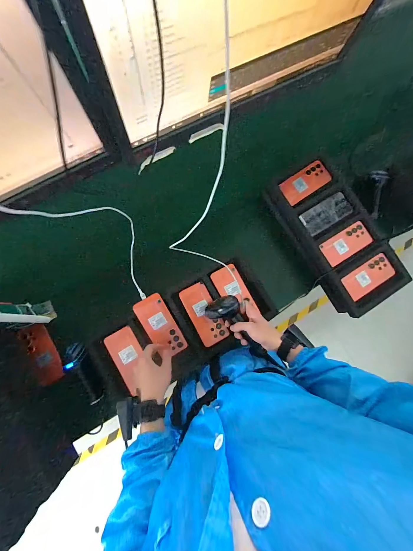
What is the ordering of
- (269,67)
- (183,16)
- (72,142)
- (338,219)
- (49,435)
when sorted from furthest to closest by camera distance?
(338,219)
(49,435)
(269,67)
(72,142)
(183,16)

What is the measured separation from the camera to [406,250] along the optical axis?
1.886m

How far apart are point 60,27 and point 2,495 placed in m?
0.661

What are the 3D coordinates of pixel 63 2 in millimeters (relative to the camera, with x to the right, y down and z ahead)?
(-93, -178, 153)

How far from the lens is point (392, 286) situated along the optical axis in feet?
2.468

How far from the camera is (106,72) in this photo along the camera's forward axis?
206 mm

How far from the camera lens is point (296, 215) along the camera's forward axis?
2.444 feet

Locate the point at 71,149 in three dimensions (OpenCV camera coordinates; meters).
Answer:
(-0.157, -0.146, 0.272)

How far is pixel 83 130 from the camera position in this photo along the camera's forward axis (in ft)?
0.842

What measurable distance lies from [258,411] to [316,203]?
0.645 meters

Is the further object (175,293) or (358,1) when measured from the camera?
(175,293)

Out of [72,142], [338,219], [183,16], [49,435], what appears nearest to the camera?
[183,16]

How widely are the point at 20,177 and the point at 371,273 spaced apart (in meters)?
0.890

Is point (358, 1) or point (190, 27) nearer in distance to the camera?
point (190, 27)

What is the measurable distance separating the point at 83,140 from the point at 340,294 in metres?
0.755

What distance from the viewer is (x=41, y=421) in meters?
0.526

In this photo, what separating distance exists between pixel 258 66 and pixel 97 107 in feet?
0.670

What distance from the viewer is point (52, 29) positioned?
165 millimetres

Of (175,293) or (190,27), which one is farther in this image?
(175,293)

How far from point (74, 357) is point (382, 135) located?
1.156 meters

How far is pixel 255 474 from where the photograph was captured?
253 millimetres

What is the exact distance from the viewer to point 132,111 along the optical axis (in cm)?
25.8

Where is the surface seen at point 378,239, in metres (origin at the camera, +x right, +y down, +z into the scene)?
(0.558, -0.115, 0.760)
